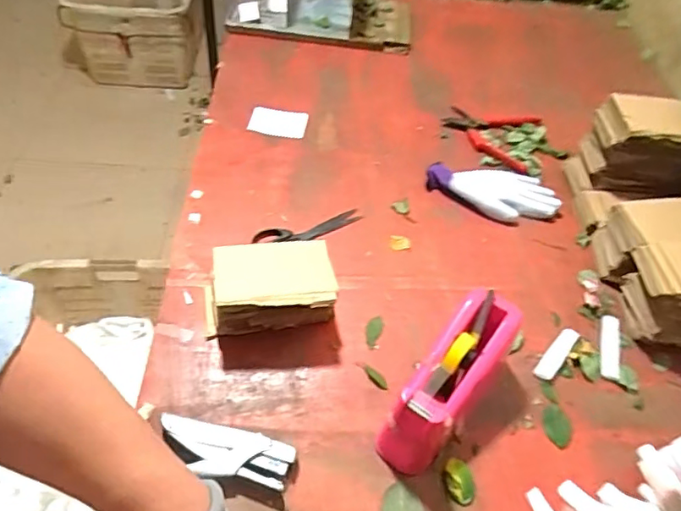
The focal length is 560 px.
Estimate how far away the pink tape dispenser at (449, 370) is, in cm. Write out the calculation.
Edge pixels: (504, 299), (389, 466)
Physical span parallel to the image plane: about 22.8 cm
Apparent span = sqrt((504 - 389)^2 + (466 - 299)^2) = 203 px
Distance from the camera = focal length * physical span / apparent span = 560 * 22.8 / 203 = 62.9 cm
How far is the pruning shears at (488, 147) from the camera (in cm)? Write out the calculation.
Edge pixels: (451, 106), (528, 173)
Physical span parallel to the image plane: about 17.9 cm
Apparent span = sqrt((528 - 451)^2 + (173 - 106)^2) = 102 px
Distance from the camera = focal length * physical span / apparent span = 560 * 17.9 / 102 = 98.3 cm
